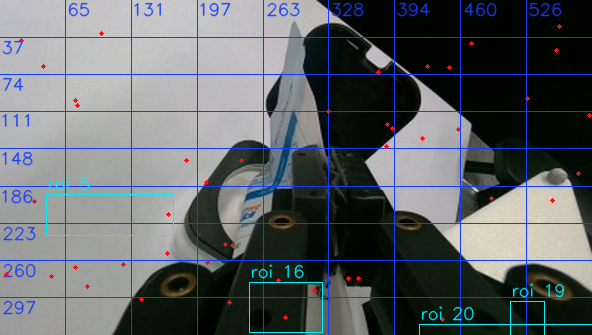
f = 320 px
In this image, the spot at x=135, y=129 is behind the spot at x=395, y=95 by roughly 9 centimetres.
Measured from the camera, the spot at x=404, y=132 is 40 centimetres away.
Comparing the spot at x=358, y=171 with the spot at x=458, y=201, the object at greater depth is the spot at x=458, y=201.
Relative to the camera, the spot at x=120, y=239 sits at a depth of 22 centimetres.
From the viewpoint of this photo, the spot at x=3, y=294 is 18 centimetres away.
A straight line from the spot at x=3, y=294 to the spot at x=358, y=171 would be 22 centimetres long.
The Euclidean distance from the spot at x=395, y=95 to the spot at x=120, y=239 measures 20 centimetres.
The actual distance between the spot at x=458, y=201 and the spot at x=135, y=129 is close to 37 centimetres.
